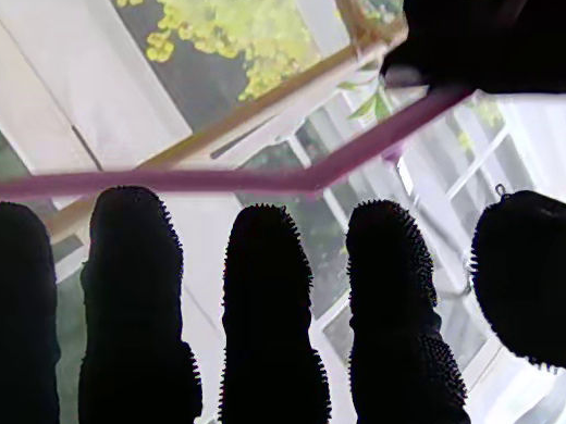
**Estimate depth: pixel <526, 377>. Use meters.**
0.718 m, roughly.

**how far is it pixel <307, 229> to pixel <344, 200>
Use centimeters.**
Around 5.2 cm.

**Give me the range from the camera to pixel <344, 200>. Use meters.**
Maybe 0.594 m.

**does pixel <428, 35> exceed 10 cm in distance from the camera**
Yes

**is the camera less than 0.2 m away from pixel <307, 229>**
No

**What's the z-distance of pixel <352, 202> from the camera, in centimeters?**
Somewhere near 59.7 cm.

